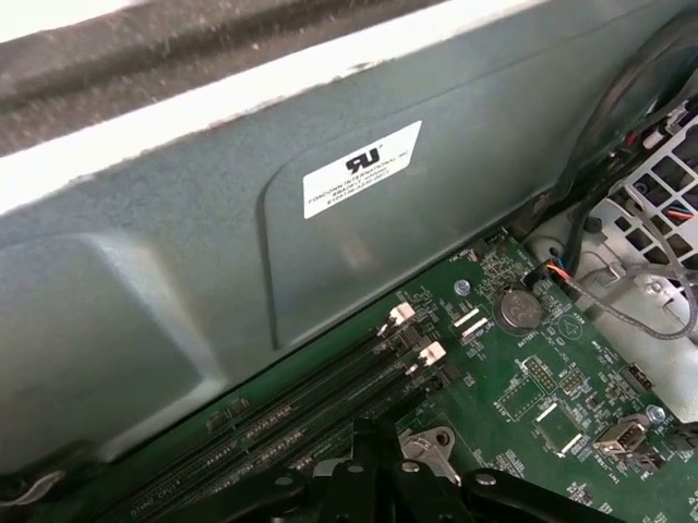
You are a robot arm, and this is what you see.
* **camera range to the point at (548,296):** 212 mm
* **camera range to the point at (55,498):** 149 mm
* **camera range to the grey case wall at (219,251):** 87 mm
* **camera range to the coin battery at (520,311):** 200 mm
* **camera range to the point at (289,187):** 83 mm
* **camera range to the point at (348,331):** 190 mm
